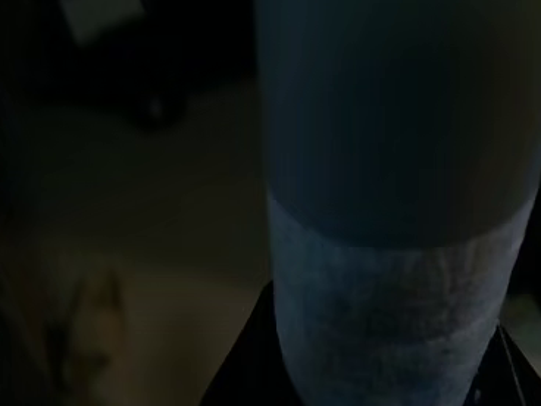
Between the spot at pixel (453, 72) and the spot at pixel (75, 358), the greater distance from the camera belongs to the spot at pixel (75, 358).
Comparing the spot at pixel (334, 381) with the spot at pixel (62, 342), the object at greater depth is the spot at pixel (62, 342).
The depth of the broom handle at (402, 355) is 2.2 in.
